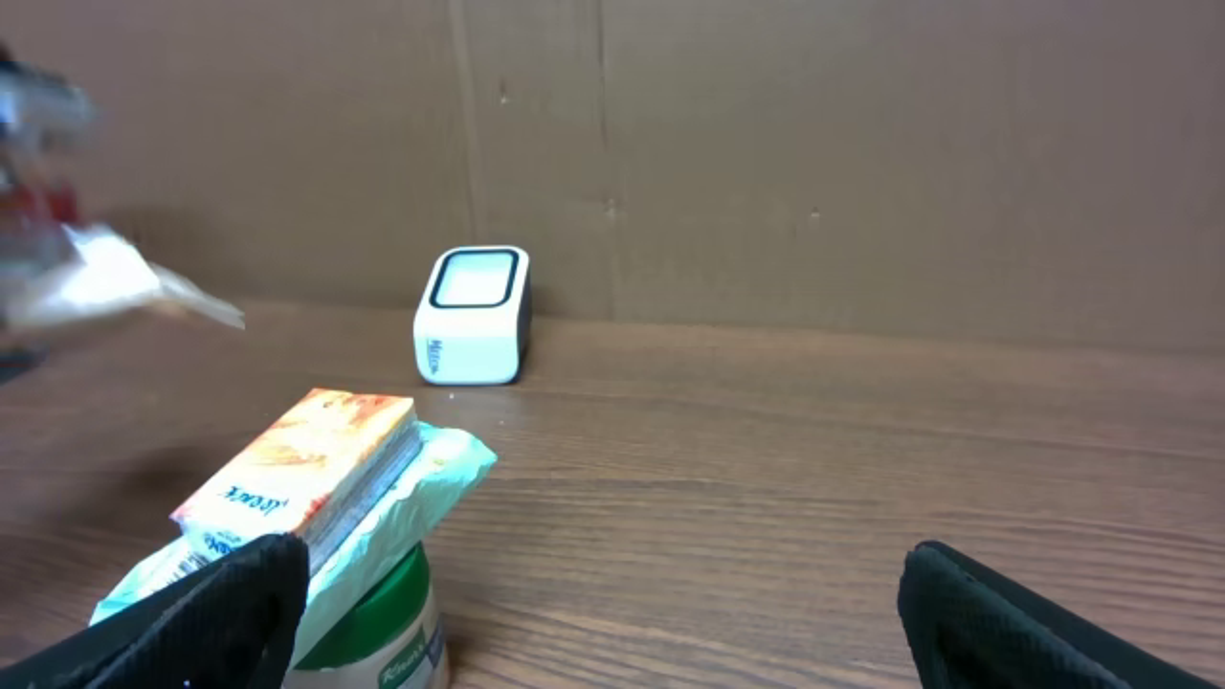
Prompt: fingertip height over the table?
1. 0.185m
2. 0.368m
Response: 1.

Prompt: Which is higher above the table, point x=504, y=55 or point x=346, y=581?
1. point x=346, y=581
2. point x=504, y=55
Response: 2.

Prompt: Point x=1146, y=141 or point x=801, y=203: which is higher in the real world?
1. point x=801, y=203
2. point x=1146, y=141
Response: 2.

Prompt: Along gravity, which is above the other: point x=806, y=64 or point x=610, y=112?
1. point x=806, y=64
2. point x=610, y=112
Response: 1.

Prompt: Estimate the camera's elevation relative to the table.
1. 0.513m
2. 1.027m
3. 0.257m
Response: 3.

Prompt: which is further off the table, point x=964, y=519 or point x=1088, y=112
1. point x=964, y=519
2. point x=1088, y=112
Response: 2.

